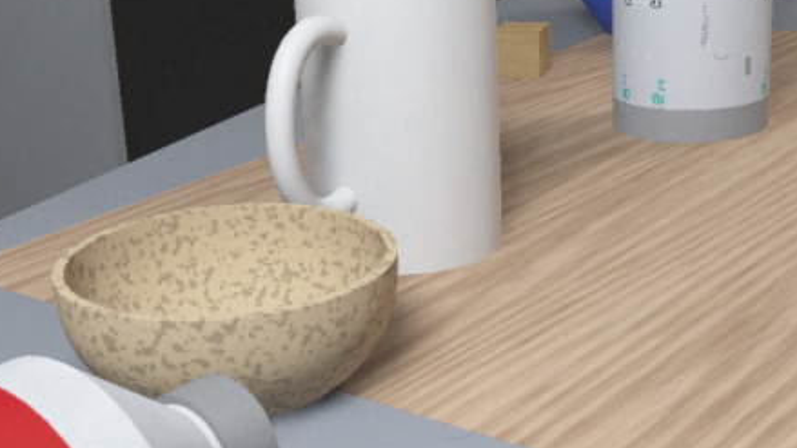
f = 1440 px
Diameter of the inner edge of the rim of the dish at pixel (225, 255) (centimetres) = 9 centimeters
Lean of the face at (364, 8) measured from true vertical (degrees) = 0°
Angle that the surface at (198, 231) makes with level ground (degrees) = 86°
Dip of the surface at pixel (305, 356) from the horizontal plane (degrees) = 75°
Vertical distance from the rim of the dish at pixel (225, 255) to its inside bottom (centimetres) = 4 centimeters
